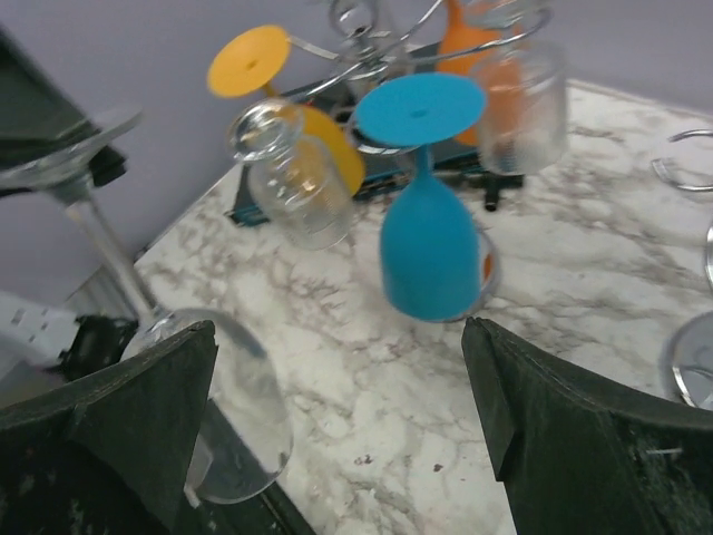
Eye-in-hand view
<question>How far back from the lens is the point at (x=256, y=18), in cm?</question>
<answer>roughly 81.3 centimetres</answer>
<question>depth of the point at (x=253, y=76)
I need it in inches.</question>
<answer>roughly 13.6 inches</answer>
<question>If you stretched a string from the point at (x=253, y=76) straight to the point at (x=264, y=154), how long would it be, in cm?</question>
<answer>roughly 10.0 centimetres</answer>
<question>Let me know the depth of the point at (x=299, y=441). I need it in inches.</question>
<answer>roughly 20.9 inches</answer>
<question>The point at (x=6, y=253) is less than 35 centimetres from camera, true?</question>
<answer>no</answer>
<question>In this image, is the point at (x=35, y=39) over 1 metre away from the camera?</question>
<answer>no</answer>
